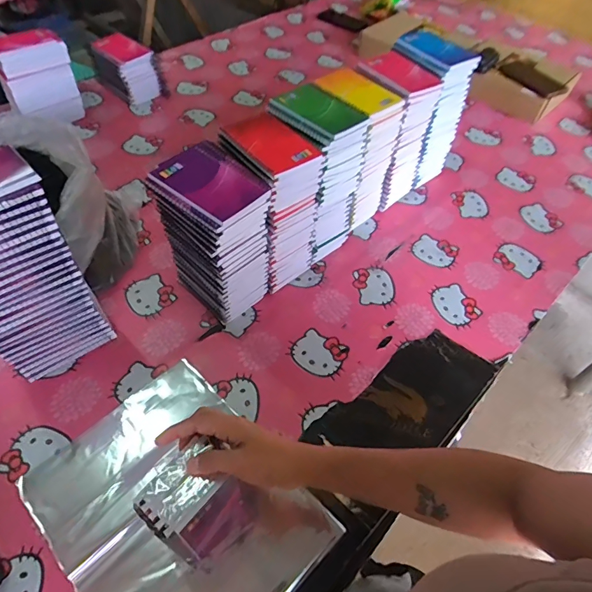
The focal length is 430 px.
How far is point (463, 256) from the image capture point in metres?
0.817

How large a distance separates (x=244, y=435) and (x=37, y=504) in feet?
0.982

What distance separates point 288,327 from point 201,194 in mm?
276

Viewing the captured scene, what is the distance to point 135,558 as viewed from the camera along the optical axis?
1.611 ft

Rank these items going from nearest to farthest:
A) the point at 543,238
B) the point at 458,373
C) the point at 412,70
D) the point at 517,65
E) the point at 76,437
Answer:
the point at 76,437, the point at 458,373, the point at 412,70, the point at 543,238, the point at 517,65

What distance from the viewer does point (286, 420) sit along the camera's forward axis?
0.605 meters

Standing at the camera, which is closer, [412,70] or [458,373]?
[458,373]

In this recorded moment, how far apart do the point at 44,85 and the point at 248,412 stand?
862mm

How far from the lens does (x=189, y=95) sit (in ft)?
3.768

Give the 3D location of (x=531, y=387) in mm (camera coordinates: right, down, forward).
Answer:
(950, 371, 1726)

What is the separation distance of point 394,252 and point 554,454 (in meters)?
1.214

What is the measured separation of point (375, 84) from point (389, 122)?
0.071m

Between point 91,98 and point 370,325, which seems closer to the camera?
point 370,325

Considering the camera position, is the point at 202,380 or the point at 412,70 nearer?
the point at 202,380

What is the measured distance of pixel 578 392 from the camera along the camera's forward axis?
5.698 feet

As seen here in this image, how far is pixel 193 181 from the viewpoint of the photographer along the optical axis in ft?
1.688

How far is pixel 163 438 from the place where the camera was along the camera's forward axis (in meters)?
0.433

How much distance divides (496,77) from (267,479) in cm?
117.0

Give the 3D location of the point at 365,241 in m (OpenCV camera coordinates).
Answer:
(0.133, -0.105, 0.823)

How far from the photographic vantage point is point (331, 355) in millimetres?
669

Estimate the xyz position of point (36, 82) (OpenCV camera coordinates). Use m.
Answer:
(-0.565, -0.465, 0.933)

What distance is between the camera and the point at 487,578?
0.256m

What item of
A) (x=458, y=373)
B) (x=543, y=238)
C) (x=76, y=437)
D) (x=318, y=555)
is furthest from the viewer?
(x=543, y=238)
